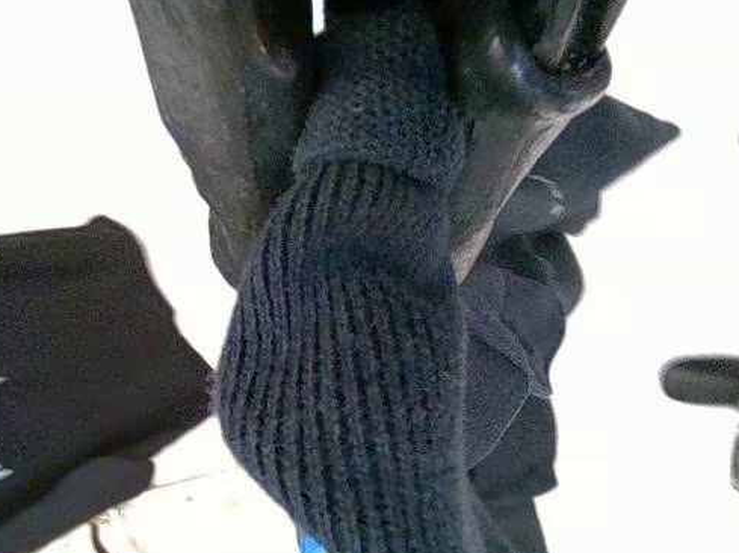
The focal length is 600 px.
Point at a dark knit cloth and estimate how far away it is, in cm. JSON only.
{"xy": [342, 373], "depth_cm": 5.6}
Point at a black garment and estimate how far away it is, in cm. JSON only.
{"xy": [12, 381], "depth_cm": 70.7}
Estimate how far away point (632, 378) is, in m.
0.799
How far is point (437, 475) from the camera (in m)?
0.057
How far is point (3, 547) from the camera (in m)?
0.625
